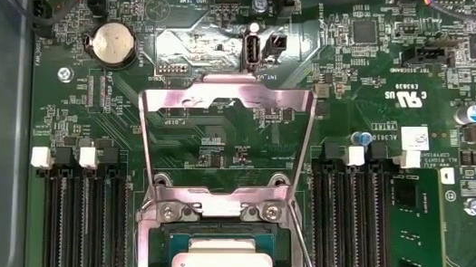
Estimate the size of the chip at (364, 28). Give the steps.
True size ≈ 1.2 cm
Edges: (364, 20), (364, 43)
Apparent size = 43 - 20 = 23 px
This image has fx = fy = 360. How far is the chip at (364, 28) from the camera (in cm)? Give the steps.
Distance from the camera = focal length × true size / apparent size = 360 × 1.2 / 23 = 18.8 cm
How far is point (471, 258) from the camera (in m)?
0.17
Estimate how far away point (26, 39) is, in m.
0.17
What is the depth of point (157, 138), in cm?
17.1
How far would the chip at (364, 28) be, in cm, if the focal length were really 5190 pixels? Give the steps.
Distance from the camera = focal length × true size / apparent size = 5190 × 1.2 / 23 = 270.8 cm
